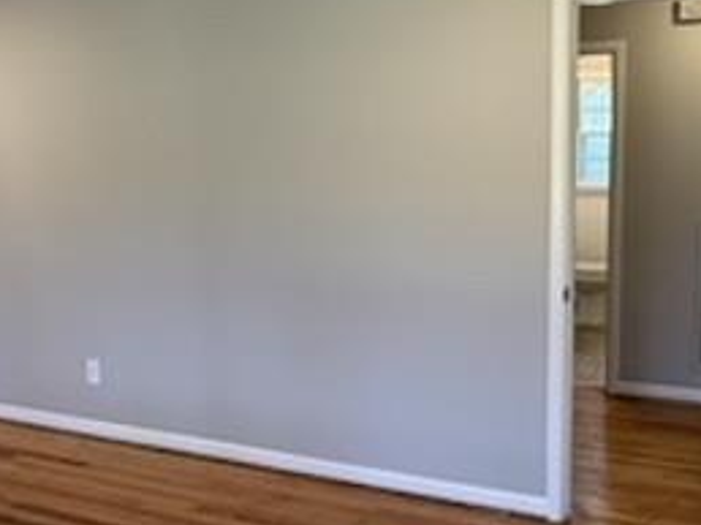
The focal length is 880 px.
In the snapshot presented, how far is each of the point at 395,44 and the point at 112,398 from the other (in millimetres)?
2271

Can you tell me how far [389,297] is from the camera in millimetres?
3637

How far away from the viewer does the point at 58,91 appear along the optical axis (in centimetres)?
428

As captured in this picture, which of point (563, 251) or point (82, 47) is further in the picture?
point (82, 47)

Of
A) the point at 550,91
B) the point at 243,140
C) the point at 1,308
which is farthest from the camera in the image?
the point at 1,308

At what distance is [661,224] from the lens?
15.9 feet

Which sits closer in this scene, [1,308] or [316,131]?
[316,131]

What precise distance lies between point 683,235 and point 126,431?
10.3 feet

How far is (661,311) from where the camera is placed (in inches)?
194

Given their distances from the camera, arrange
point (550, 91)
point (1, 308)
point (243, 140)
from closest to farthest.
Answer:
point (550, 91)
point (243, 140)
point (1, 308)

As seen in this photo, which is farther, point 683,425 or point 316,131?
point 683,425

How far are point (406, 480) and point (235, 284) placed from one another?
3.74 ft

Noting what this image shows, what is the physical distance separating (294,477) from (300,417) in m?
0.26

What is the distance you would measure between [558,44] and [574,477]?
6.21 ft

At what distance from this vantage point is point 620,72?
15.9 feet

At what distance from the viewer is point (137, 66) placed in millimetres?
4053

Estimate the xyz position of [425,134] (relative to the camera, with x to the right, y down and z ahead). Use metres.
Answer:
(0.30, -0.51, 3.46)

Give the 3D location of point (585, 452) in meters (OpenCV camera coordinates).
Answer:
(1.12, 0.90, 4.18)

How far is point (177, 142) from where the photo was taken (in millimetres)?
4010

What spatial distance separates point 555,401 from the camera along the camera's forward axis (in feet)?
11.0

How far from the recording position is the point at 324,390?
383 cm

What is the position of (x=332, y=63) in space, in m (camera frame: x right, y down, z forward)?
(-0.07, -0.82, 3.59)

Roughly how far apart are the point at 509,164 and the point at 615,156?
180cm
